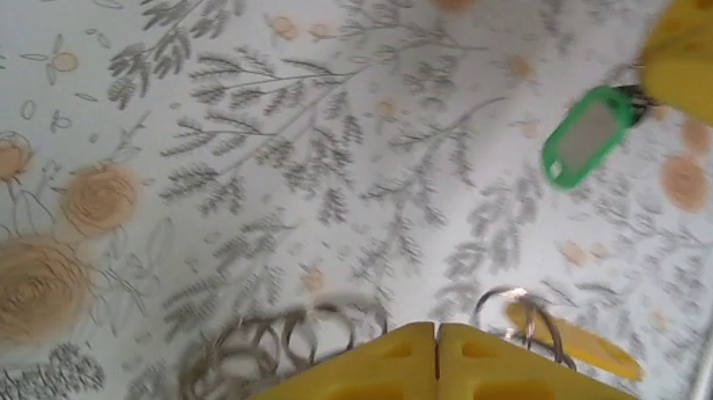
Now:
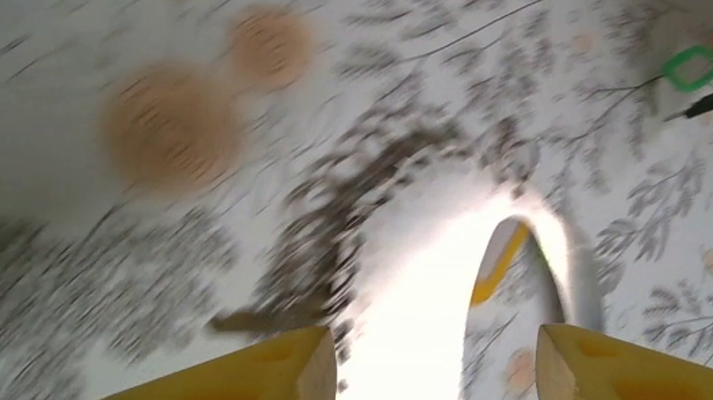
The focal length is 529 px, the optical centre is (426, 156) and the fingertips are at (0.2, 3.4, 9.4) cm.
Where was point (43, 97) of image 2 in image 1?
out of view
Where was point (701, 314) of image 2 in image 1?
[576, 303]
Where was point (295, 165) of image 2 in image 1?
[141, 285]
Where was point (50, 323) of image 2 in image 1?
out of view
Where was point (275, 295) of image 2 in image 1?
out of view
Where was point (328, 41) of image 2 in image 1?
[149, 177]
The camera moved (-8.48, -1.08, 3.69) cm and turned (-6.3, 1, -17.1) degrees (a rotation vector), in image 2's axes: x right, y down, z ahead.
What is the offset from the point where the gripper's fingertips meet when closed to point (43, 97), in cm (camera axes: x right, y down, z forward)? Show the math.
Same point in image 1: out of view, so can't triangulate
Estimated depth ≈ 15.2 cm
Right of the camera ≈ -11.2 cm
Down from the camera ≈ -1.7 cm
Offset = (right, down, depth) − fingertips = (-11.2, -1.7, 15.2) − (0.2, 3.4, 9.4) = (-11.4, -5.1, 5.8) cm
Between the fingers? no
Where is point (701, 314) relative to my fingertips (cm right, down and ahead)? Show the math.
Same point in image 1: (576, 303)
Lens distortion: small
With the camera's turn undone = (576, 303) rotated by (6.3, -1, 17.1) degrees = (522, 277)
Shift in x = 522 − 701 = -179 px
Pixels from centre = 522 − 426 = 96 px
Depth = (focal length × move right − pixels from centre × move ahead) / shift = (529 × (-8.48) − 96 × 3.69) / (-179) = (-4485.92 − 354.24) / (-179) = -4840.16 / (-179) = 27.0 cm
Right of the camera ≈ 14.2 cm
Down from the camera ≈ 8.2 cm
Offset = (right, down, depth) − fingertips = (14.2, 8.2, 27.0) − (0.2, 3.4, 9.4) = (14.0, 4.8, 17.6) cm
Between the fingers? no
